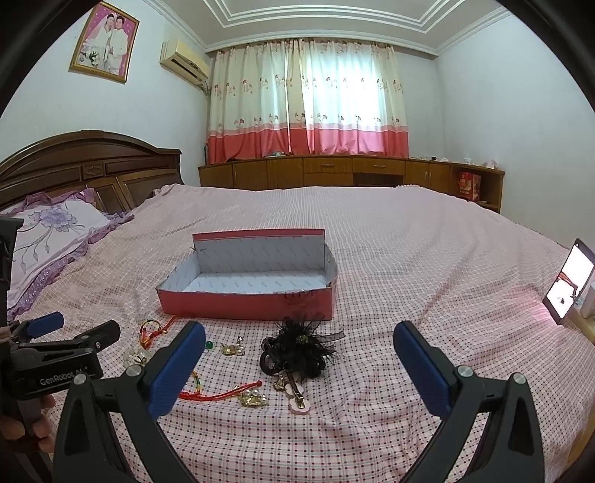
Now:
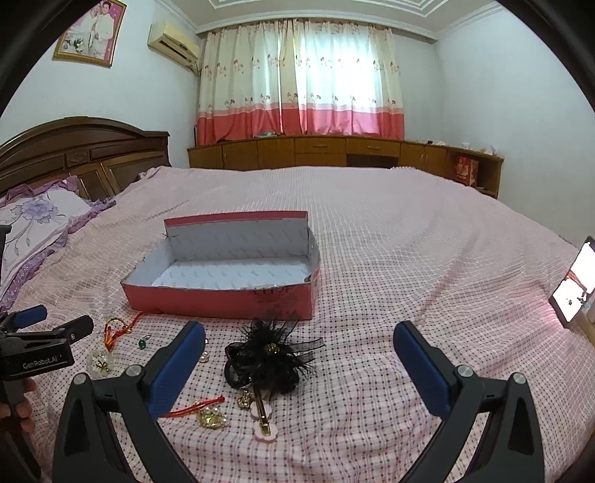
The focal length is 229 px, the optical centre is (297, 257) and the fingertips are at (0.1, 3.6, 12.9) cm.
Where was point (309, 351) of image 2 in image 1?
[332, 342]
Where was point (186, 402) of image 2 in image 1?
[227, 387]
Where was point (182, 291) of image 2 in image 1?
[219, 295]
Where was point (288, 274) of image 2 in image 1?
[308, 283]
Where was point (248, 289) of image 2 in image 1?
[280, 293]
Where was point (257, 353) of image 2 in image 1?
[290, 345]
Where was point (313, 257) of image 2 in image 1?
[330, 269]
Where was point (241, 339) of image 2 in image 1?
[272, 336]
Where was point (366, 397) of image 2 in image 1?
[380, 376]
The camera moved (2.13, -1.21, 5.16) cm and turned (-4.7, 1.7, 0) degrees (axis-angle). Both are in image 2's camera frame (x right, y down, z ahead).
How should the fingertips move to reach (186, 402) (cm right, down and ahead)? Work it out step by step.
Same point in image 1: (227, 387)
Lens distortion: too large to triangulate
Depth ~ 15.6 cm
Right of the camera ~ -10.0 cm
Down from the camera ~ 13.0 cm
From the fingertips = (right, down, depth) - fingertips = (-10.0, 13.0, 15.6) - (0.1, 3.6, 12.9) = (-10.1, 9.4, 2.7) cm
Between the fingers? no
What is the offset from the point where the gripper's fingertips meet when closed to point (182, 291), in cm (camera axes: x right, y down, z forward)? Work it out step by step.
Same point in image 1: (219, 295)
Lens distortion: too large to triangulate
Depth ~ 24.2 cm
Right of the camera ~ -13.5 cm
Down from the camera ~ 3.9 cm
From the fingertips = (right, down, depth) - fingertips = (-13.5, 3.9, 24.2) - (0.1, 3.6, 12.9) = (-13.6, 0.3, 11.3) cm
Between the fingers? no
